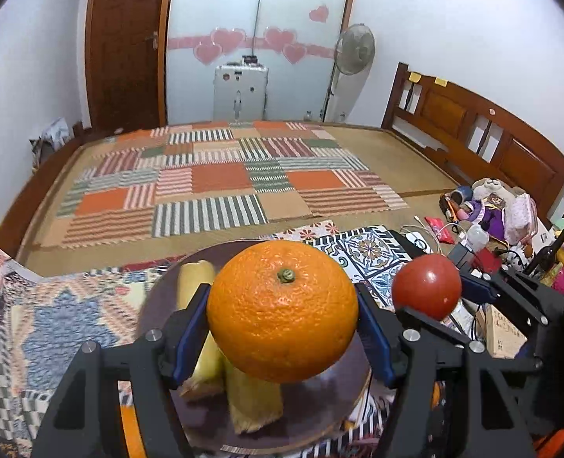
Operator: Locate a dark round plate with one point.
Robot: (322, 411)
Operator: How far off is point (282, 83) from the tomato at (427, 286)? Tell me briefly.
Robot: Straight line: 2103 mm.
